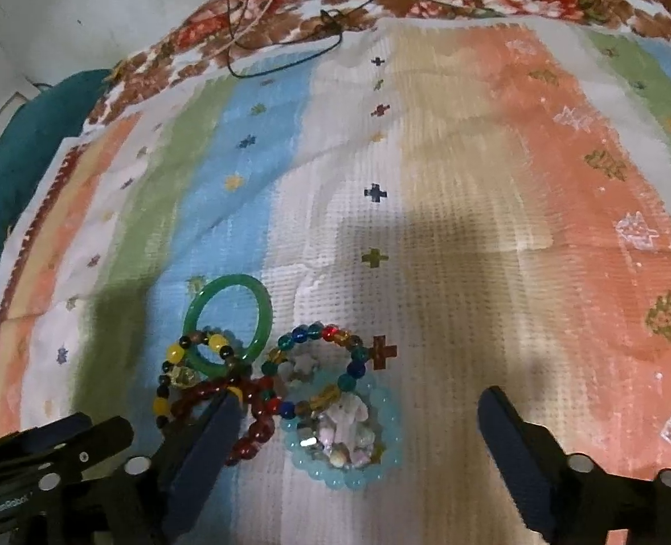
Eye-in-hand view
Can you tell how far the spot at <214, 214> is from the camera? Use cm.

30.3 cm.

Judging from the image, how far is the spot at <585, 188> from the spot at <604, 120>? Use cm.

11.8 cm.

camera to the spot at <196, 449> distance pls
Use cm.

8.0 cm.

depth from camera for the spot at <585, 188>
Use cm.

20.8 cm.

